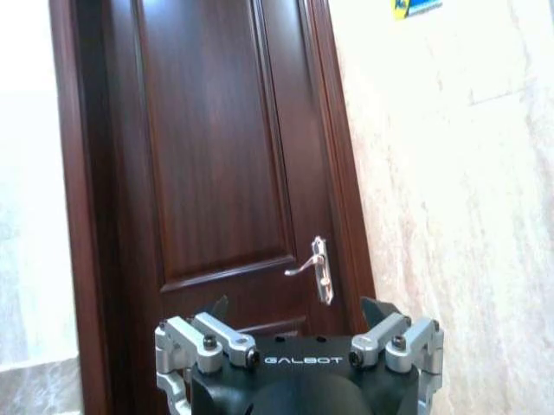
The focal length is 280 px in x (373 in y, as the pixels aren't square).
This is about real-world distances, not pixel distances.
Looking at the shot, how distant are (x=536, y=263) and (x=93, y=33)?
1315mm

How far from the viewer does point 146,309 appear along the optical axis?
0.869 metres

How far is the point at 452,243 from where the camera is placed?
65.1cm

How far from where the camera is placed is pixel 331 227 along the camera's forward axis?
789mm

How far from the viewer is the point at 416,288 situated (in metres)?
0.656

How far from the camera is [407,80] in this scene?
2.285 ft

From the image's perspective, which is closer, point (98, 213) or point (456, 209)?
point (456, 209)

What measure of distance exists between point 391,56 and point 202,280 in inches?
27.45

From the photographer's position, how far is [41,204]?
0.847 metres

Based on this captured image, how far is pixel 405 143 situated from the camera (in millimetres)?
686

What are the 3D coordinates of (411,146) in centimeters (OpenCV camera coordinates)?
(32.2, -12.1, 68.3)

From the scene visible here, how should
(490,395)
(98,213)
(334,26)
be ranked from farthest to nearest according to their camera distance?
1. (98,213)
2. (334,26)
3. (490,395)

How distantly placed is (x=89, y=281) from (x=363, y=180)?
2.521 feet

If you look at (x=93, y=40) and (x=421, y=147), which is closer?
(x=421, y=147)

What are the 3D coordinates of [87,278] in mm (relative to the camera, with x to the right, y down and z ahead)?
(-534, 139, 782)

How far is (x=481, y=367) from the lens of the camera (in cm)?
62.0

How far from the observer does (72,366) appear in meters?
0.779

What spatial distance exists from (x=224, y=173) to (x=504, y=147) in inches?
28.35

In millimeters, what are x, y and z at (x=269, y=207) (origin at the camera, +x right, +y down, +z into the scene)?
(-28, -12, 829)

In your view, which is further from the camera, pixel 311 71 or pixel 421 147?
pixel 311 71

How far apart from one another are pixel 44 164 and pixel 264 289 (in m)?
0.721

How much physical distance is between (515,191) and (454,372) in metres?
0.339

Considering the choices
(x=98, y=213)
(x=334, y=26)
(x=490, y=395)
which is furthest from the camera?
(x=98, y=213)
